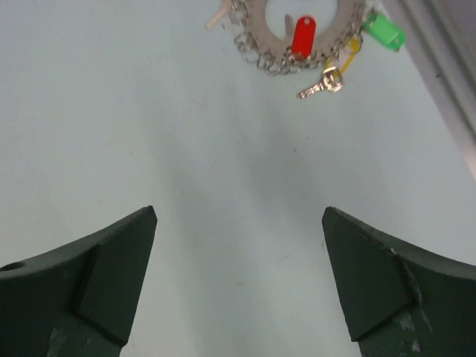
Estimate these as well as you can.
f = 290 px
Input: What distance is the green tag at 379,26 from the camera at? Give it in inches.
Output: Approx. 12.7 in.
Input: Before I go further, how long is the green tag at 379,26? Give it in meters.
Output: Approx. 0.050 m.
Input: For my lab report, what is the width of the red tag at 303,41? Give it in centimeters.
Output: Approx. 2.2 cm.
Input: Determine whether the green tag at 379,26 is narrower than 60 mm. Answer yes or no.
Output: Yes.
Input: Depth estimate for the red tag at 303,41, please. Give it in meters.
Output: Approx. 0.340 m.
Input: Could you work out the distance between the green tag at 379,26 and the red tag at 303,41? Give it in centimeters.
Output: Approx. 8.5 cm.
